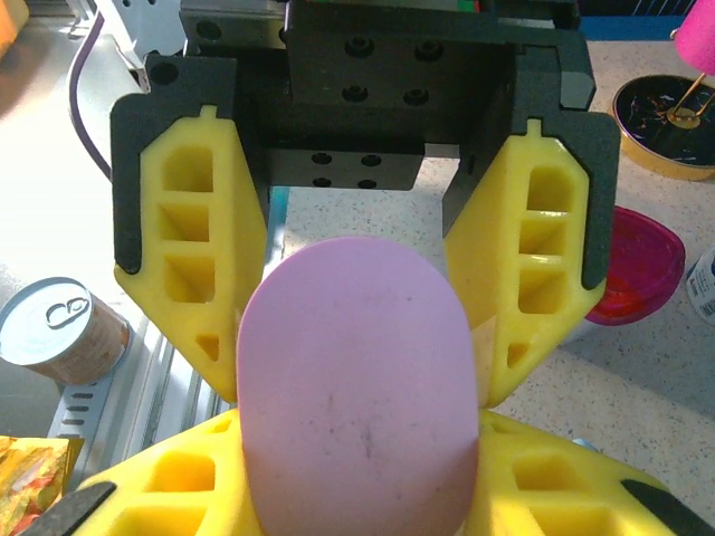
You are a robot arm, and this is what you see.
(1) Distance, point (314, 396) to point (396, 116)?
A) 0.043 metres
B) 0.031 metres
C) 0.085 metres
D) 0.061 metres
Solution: C
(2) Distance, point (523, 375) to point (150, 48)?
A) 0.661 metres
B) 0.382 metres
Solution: B
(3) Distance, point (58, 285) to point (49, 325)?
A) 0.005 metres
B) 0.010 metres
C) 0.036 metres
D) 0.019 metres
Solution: C
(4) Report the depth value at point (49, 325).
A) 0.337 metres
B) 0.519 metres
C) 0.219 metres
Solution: A
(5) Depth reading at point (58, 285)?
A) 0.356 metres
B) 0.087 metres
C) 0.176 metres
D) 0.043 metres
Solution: A
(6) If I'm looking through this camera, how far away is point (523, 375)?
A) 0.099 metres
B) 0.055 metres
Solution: A
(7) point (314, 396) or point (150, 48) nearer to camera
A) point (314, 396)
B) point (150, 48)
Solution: A
